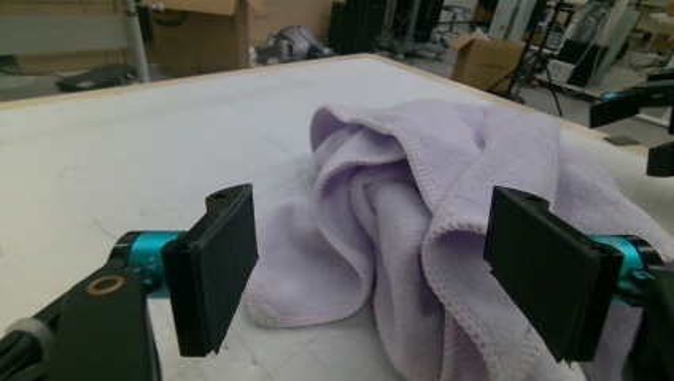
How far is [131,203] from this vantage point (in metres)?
0.217

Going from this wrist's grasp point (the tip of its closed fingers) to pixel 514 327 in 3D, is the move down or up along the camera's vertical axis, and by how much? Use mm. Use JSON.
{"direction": "down", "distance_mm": 32}

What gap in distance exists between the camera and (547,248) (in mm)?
72

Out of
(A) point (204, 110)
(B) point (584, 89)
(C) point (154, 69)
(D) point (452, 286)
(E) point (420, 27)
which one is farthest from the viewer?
(E) point (420, 27)

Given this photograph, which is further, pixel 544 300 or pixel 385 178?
pixel 385 178

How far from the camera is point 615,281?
61 mm

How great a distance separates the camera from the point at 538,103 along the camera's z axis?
2.501m

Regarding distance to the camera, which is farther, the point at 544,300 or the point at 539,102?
the point at 539,102

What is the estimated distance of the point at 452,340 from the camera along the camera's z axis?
106 millimetres

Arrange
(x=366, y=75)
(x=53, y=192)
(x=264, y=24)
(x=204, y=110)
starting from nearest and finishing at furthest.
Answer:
(x=53, y=192) → (x=204, y=110) → (x=366, y=75) → (x=264, y=24)

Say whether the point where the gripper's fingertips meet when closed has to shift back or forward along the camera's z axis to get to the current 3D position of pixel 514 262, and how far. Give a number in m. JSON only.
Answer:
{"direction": "back", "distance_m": 0.030}

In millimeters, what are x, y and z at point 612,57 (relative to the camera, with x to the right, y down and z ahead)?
(2320, -1120, 2884)

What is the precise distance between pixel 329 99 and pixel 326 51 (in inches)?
85.05

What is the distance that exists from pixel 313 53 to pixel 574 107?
6.457ft

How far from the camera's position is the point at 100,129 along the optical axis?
0.953 ft

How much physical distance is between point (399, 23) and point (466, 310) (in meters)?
3.926

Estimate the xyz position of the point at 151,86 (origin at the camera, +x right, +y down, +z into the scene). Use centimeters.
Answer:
(-20.6, -11.6, 38.1)

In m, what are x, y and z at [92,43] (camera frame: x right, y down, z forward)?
(-1.127, -0.679, 1.578)

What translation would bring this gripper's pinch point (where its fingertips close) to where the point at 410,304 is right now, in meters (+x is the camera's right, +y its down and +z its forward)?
(0.017, 0.034, 0.011)

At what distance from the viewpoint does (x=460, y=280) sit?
0.102 m

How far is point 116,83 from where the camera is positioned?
1.882 meters

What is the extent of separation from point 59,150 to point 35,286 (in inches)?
5.45

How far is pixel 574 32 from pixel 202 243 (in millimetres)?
3718

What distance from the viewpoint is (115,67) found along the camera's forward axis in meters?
1.925

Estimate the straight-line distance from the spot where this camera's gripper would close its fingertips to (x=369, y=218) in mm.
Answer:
64

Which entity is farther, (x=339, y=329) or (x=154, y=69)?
(x=154, y=69)

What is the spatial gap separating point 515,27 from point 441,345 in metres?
4.030
